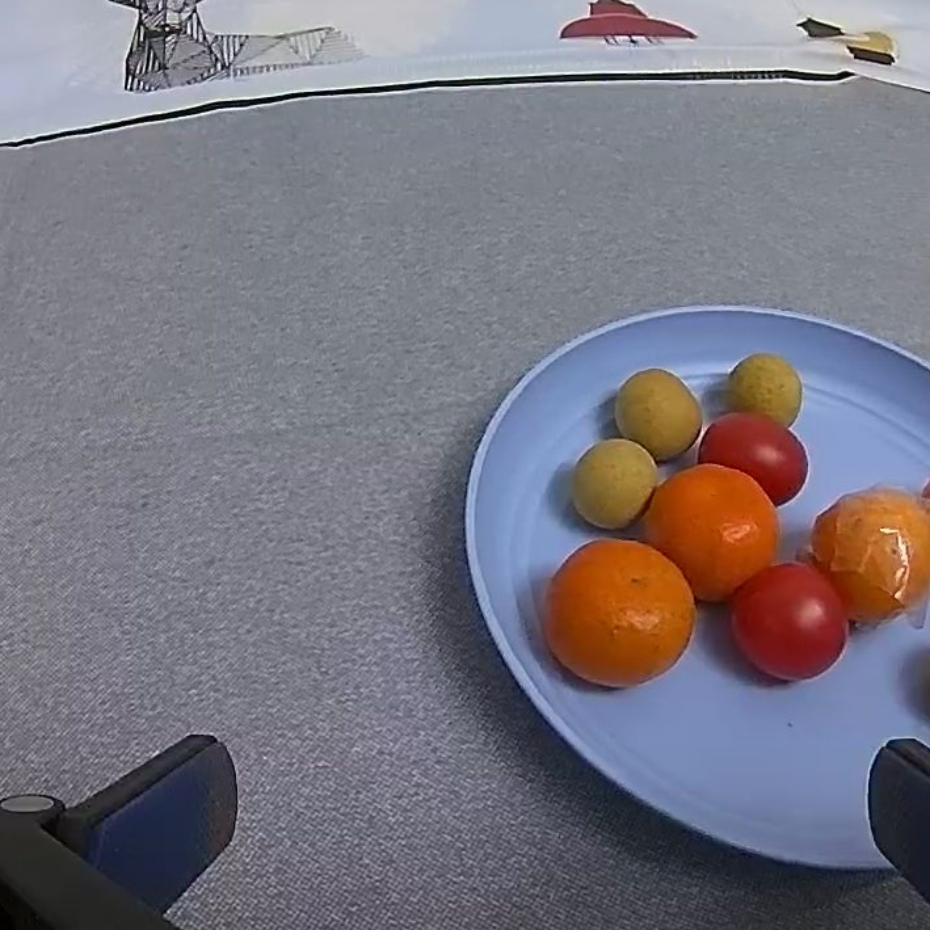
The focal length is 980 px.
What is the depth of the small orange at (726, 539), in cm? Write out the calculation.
Real size ≈ 3.6 cm
Edges: (672, 476), (756, 574)
Size in pixels = √((756 - 672)² + (574 - 476)²) = 129 px
Distance from the camera = focal length × real size / size in pixels = 980 × 3.6 / 129 = 27.3 cm
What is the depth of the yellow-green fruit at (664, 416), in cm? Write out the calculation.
Real size ≈ 2.8 cm
Edges: (622, 387), (696, 439)
Size in pixels = √((696 - 622)² + (439 - 387)²) = 90 px
Distance from the camera = focal length × real size / size in pixels = 980 × 2.8 / 90 = 30.5 cm
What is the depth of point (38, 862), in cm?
7.9
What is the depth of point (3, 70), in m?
0.422
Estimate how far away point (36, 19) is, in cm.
44.6
